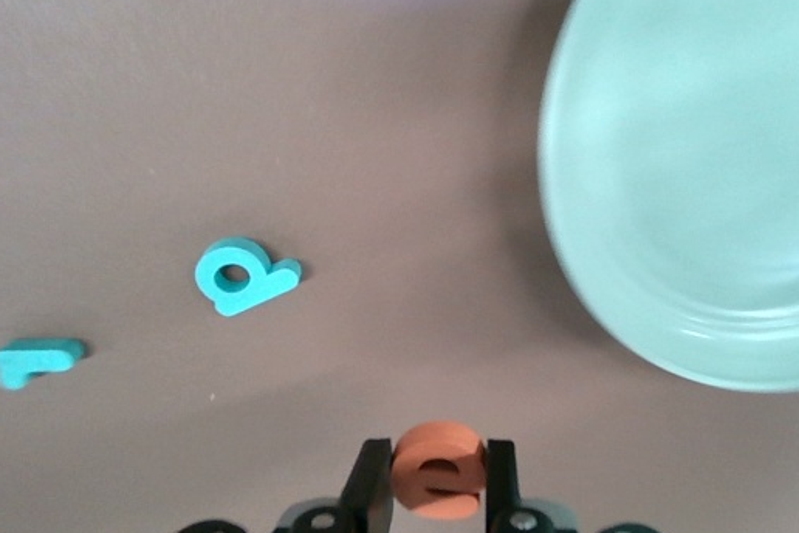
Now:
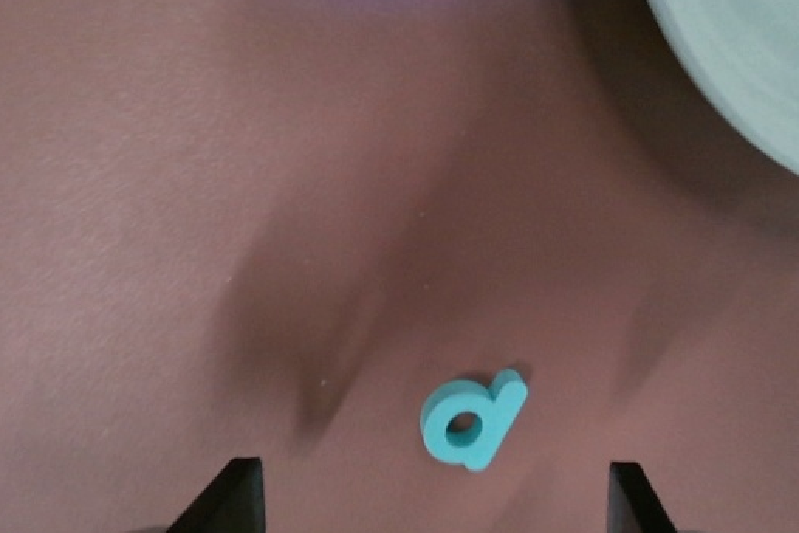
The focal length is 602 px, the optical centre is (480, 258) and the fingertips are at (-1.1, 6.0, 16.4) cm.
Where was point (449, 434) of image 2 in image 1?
[219, 273]
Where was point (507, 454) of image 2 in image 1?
[253, 318]
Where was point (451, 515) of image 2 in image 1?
[181, 333]
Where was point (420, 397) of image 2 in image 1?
[218, 234]
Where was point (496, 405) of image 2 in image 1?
[267, 278]
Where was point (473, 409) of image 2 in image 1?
[248, 269]
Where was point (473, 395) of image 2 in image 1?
[255, 260]
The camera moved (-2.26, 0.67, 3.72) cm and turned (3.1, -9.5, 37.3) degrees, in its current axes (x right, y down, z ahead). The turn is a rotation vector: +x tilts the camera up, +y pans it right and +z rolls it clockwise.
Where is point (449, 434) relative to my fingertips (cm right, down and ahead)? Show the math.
Same point in image 1: (219, 273)
Lens distortion: small
Corrected for the turn = (219, 273) rotated by (-3.1, 9.5, -37.3) degrees = (391, 420)
Shift in x = 391 - 449 = -58 px
Pixels from centre = 391 - 480 = -89 px
Depth = (focal length * move right - pixels from centre * move ahead) / shift = (602 * (-2.26) - (-89) * 3.72) / (-58) = (-1360.52 - (-331.08)) / (-58) = -1029.44 / (-58) = 17.7 cm
Right of the camera = (x - centre x) * depth / focal length = (449 - 480) * 17.7 / 602 = -0.9 cm
Down from the camera = (y - centre y) * depth / focal length = (434 - 258) * 17.7 / 602 = 5.2 cm
From the fingertips = (right, down, depth) - fingertips = (-0.9, 5.2, 17.7) - (-1.1, 6.0, 16.4) = (0.2, -0.8, 1.3) cm
Is that point where the fingertips would close? maybe
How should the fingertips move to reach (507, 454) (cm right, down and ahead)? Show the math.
Same point in image 1: (253, 318)
Lens distortion: small
Corrected for the turn = (253, 318) rotated by (-3.1, 9.5, -37.3) degrees = (442, 438)
Shift in x = 442 - 507 = -65 px
Pixels from centre = 442 - 480 = -38 px
Depth = (focal length * move right - pixels from centre * move ahead) / shift = (602 * (-2.26) - (-38) * 3.72) / (-65) = (-1360.52 - (-141.36)) / (-65) = -1219.16 / (-65) = 18.8 cm
Right of the camera = (x - centre x) * depth / focal length = (507 - 480) * 18.8 / 602 = 0.8 cm
Down from the camera = (y - centre y) * depth / focal length = (454 - 258) * 18.8 / 602 = 6.1 cm
From the fingertips = (right, down, depth) - fingertips = (0.8, 6.1, 18.8) - (-1.1, 6.0, 16.4) = (1.9, 0.1, 2.4) cm
Is that point where the fingertips would close? no
